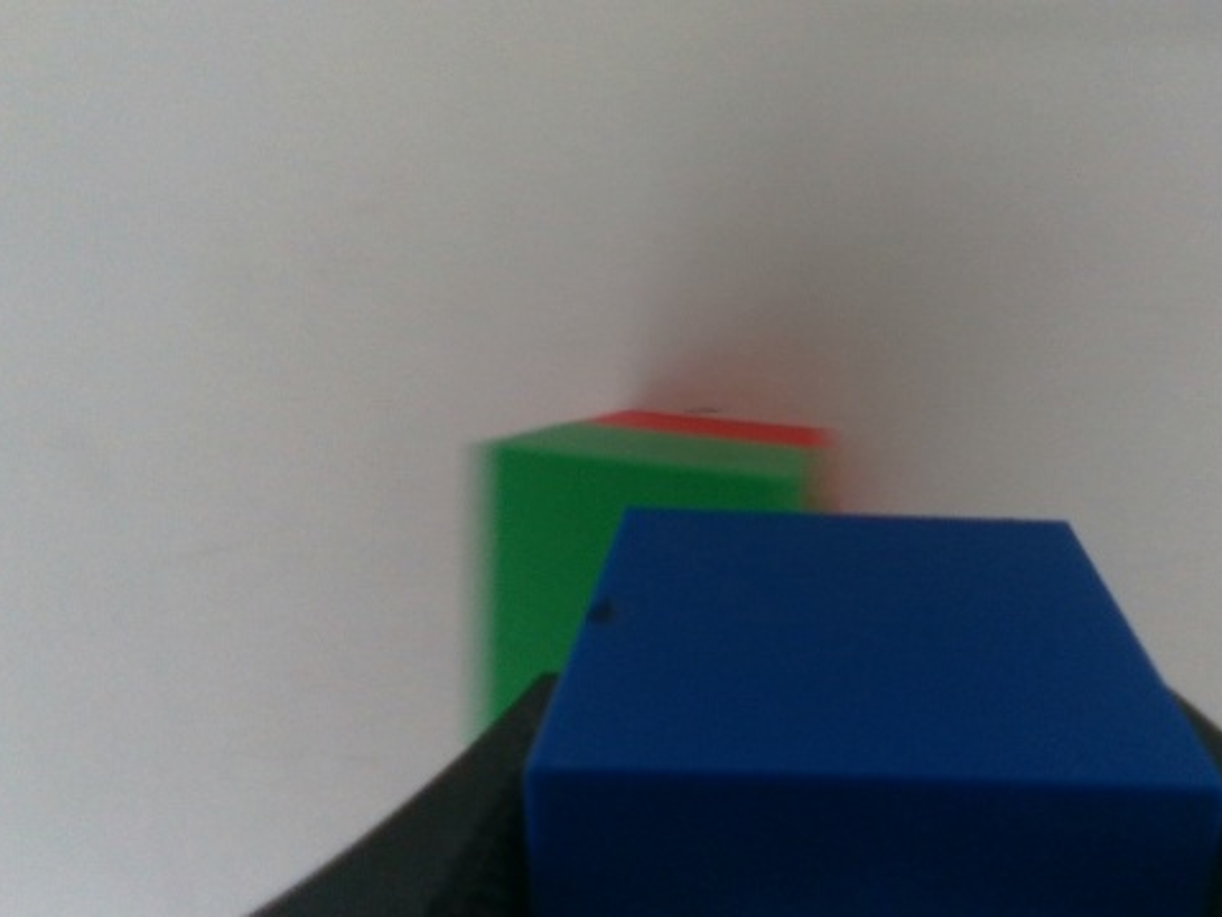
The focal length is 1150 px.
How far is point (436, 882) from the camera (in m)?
0.079
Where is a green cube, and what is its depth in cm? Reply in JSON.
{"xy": [576, 520], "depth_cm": 17.8}
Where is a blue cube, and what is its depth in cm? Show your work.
Pixel: (871, 701)
Opposite edges: (546, 713), (1179, 713)
Apparent size = 1179 − 546 = 633 px
Physical size ≈ 5.7 cm
Distance = focal length × physical size ÷ apparent size = 1150 × 5.7 ÷ 633 = 10.4 cm
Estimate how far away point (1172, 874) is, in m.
0.095
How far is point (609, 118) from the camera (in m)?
0.276
